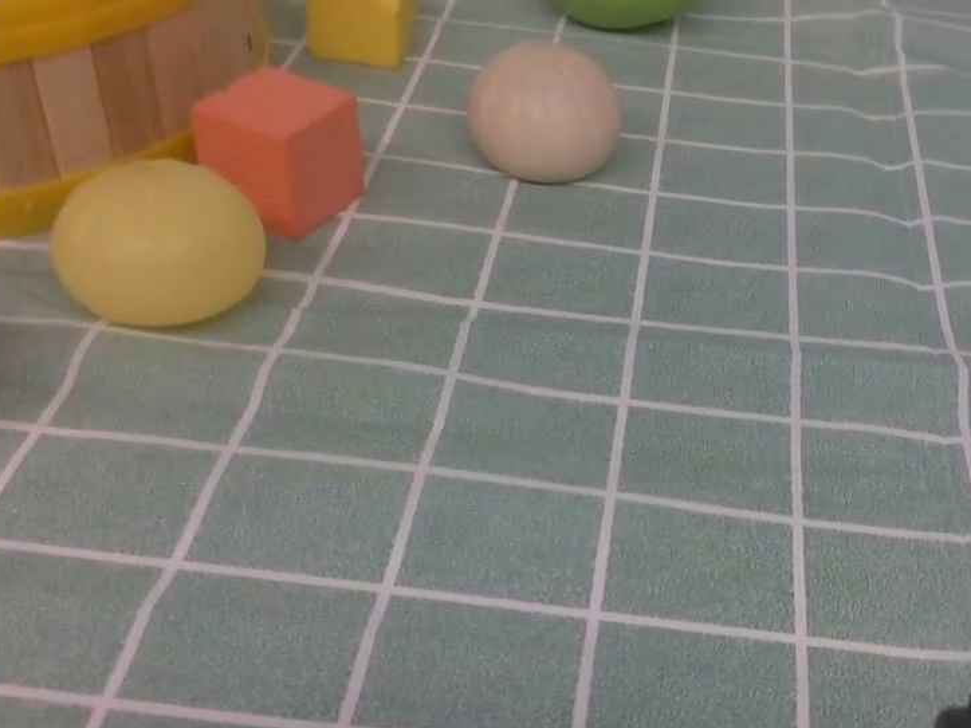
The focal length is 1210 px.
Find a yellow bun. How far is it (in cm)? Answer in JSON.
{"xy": [157, 243], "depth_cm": 32.0}
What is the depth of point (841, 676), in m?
0.27
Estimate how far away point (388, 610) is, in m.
0.28
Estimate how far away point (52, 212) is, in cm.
36.8
